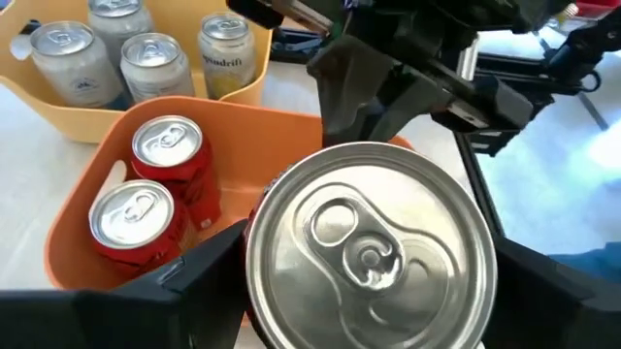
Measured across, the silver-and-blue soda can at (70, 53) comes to 6.1 centimeters.
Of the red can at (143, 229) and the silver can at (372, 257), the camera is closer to the silver can.
